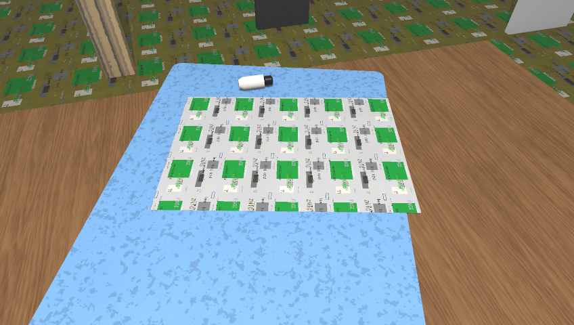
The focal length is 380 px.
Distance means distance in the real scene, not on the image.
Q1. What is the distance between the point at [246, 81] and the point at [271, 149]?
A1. 0.14 m.

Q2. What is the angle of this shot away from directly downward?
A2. 44°.

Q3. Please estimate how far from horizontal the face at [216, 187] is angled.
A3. 0°.

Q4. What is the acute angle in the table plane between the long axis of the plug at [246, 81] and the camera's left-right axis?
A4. 13°.

